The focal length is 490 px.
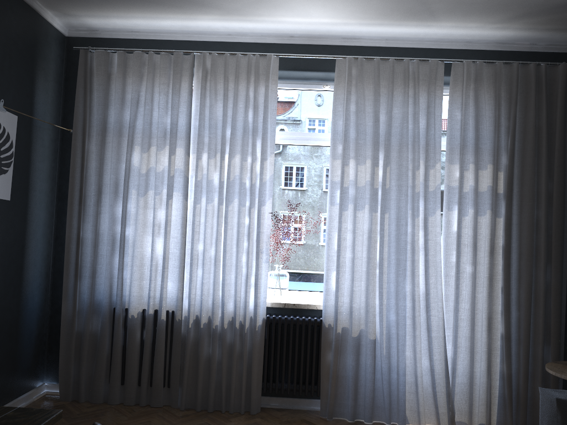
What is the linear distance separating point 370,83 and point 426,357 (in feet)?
7.02

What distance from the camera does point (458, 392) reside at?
370 centimetres

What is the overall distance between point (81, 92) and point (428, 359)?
11.1 feet

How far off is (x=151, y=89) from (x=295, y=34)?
1230 millimetres

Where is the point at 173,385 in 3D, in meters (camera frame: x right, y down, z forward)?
(-0.85, 1.27, 3.78)

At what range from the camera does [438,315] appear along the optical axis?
3.68 m

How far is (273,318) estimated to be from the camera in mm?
3795

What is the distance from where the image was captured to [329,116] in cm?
421

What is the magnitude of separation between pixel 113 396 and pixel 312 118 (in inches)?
108

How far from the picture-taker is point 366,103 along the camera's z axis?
3.81 m

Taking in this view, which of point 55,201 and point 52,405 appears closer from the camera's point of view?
point 52,405

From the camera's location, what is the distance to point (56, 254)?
13.2 feet

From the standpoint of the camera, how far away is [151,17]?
379cm

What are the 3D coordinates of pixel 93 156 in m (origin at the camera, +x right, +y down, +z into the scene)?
(-1.52, -0.51, 3.91)

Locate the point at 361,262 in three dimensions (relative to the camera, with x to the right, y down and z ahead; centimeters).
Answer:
(59, 32, 374)

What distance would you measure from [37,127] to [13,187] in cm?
55

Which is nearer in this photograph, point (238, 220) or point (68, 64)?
point (238, 220)

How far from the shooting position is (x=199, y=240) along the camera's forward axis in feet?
12.5

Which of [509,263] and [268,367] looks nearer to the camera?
[509,263]

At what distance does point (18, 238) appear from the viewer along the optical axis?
355 cm

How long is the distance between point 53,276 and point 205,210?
4.60 feet
